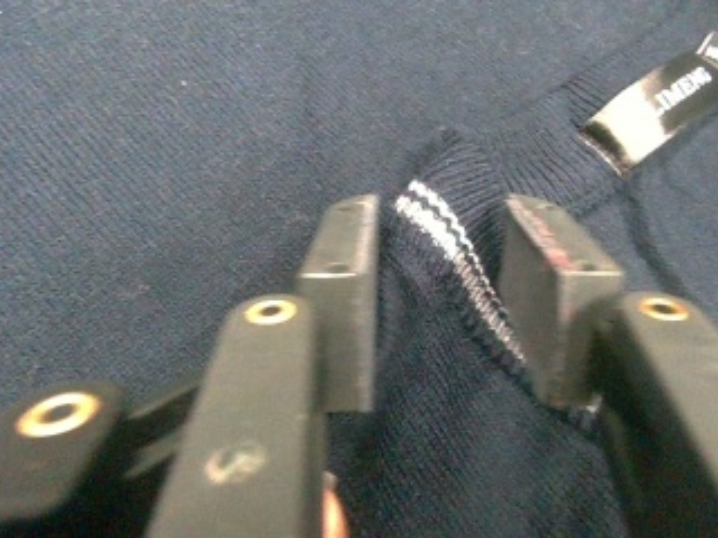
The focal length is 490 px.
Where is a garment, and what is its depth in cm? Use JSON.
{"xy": [135, 198], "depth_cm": 9.1}
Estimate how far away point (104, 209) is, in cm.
8.9
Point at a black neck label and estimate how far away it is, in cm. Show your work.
Location: (689, 84)
Opposite edges: (650, 71), (687, 125)
Span in the image = √((687 − 650)² + (125 − 71)²) = 65 px
Actual span ≈ 1.8 cm
Depth = focal length × actual span / span in the image = 490 × 1.8 / 65 = 13.6 cm
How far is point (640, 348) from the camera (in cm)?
6.3
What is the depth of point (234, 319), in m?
0.069
